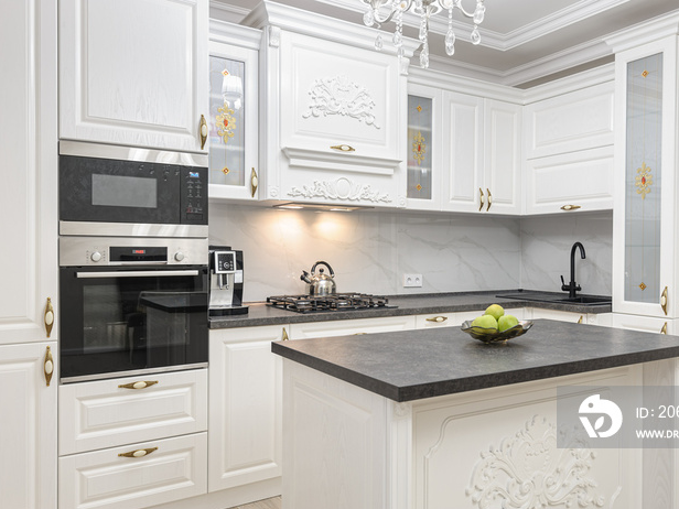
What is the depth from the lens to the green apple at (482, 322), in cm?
192.5
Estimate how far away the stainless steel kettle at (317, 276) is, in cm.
354.9
